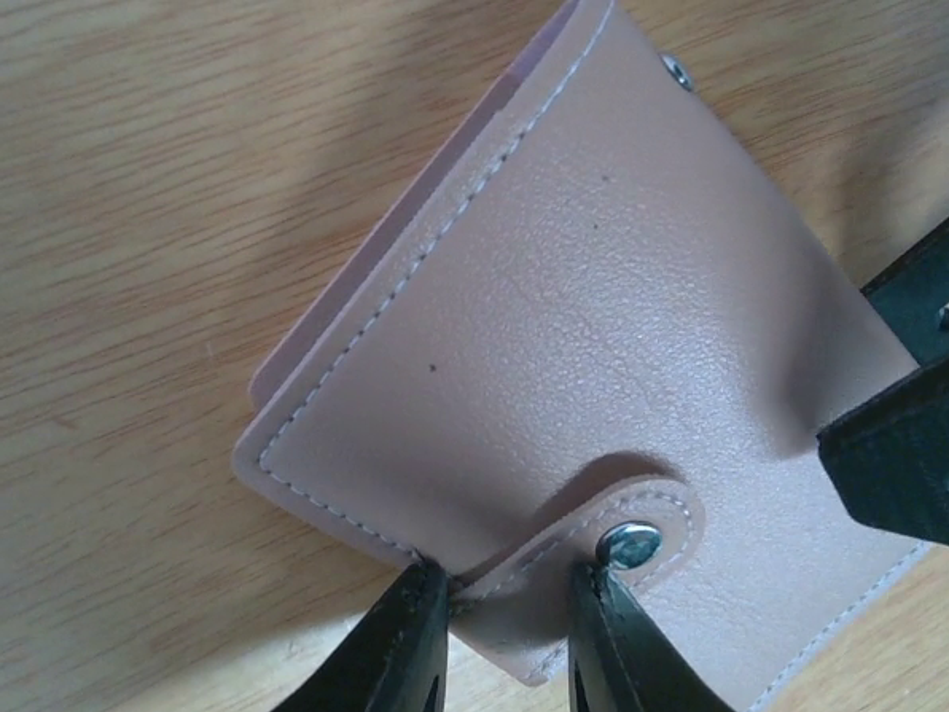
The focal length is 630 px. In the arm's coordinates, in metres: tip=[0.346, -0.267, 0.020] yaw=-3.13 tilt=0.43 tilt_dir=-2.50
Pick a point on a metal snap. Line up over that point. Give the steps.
Metal snap: at (631, 548)
Where the gripper would land: (508, 598)
Gap right in the image ~ 0.015 m
Gap up in the image ~ 0.011 m
Image right, in the arm's axes = (cos(yaw), sin(yaw)) = (cos(-3.13), sin(-3.13)) = (-1.000, -0.012)
Image up, in the arm's axes = (-sin(yaw), cos(yaw)) = (0.012, -1.000)
Move = gap right * image right + gap up * image up = 0.015 * (-1.000, -0.012) + 0.011 * (0.012, -1.000) = (-0.015, -0.011) m
Goal = tip + move = (0.346, -0.267) + (-0.015, -0.011) = (0.331, -0.278) m
Length of the move = sqrt((-0.015)**2 + (-0.011)**2) = 0.019 m
Lined up to begin with (within 0.02 m)? 0.019 < 0.02, so yes
